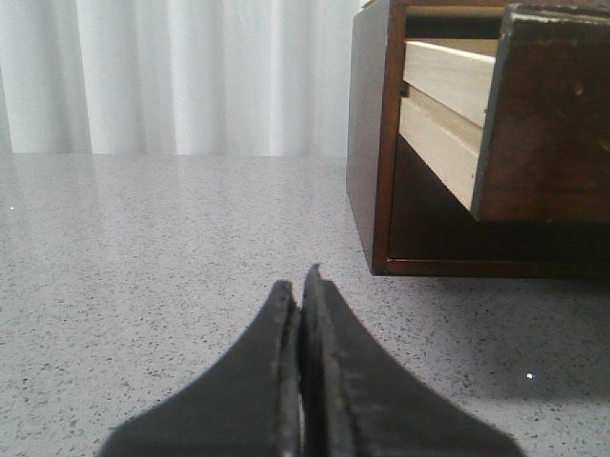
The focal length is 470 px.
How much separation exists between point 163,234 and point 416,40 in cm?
28.7

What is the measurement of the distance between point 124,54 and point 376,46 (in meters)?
0.504

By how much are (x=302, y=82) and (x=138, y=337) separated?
1.760ft

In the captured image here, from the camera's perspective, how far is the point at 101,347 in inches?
11.02

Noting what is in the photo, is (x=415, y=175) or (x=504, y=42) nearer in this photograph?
(x=504, y=42)

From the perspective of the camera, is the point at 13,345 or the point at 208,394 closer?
the point at 208,394

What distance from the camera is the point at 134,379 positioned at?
254mm

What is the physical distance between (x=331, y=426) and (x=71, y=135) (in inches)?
32.27

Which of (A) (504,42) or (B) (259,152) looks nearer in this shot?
(A) (504,42)

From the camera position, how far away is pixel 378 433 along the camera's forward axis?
0.179 feet

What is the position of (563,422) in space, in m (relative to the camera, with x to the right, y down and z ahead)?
(0.125, 0.104, 0.228)

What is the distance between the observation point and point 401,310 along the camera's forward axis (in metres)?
0.322

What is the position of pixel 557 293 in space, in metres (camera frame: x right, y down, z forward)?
(0.185, 0.064, 0.346)

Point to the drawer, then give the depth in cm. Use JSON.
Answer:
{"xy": [534, 114], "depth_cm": 16.9}

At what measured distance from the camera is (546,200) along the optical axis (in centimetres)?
18.1

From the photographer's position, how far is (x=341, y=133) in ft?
2.533

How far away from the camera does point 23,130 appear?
770mm

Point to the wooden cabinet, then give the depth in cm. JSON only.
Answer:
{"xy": [367, 133], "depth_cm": 41.0}

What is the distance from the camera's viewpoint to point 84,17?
703mm
